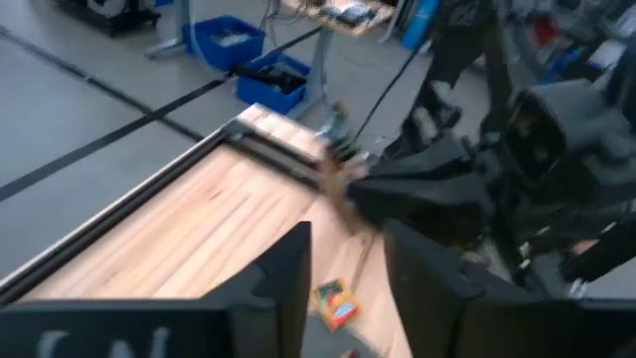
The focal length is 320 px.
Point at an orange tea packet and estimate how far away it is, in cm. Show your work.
Location: (334, 304)
Edge pixels: (323, 284), (346, 322)
Span in pixels = sqrt((346 - 323)^2 + (322 - 284)^2) = 44 px
Physical span: about 7.0 cm
Distance = focal length * physical span / span in pixels = 320 * 7.0 / 44 = 50.9 cm
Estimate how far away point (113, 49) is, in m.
2.438
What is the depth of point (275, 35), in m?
3.337
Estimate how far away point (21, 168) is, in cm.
151.2
